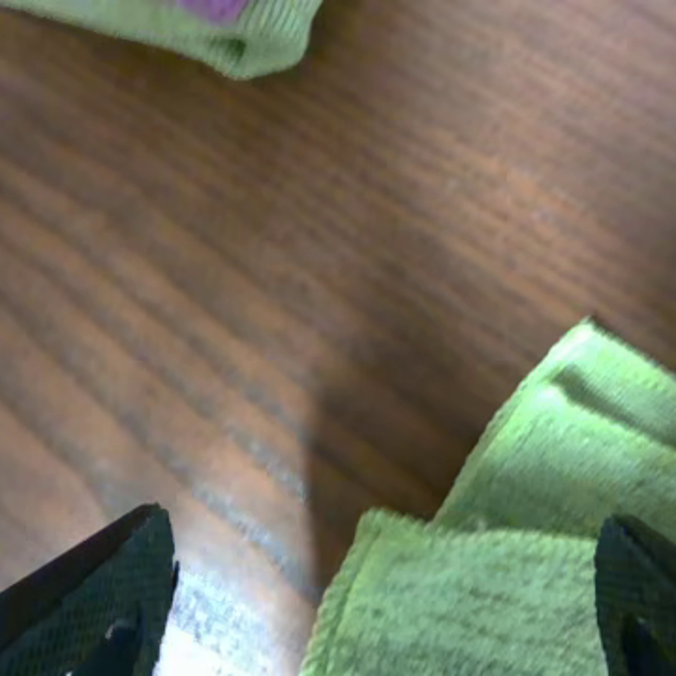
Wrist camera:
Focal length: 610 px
Operator: Tell me the sideways distance I'd have to cover to line up with the green cloth at (459, 598). (in centimeters) Reply in plain English.
Robot: Probably 1.5 cm right.
Operator: Measured only along the gripper's pointing direction, how far away from the fingertips is the green cloth at (459, 598), in centimeters? Reply in plain English.
Robot: That'd be 1.4 cm.
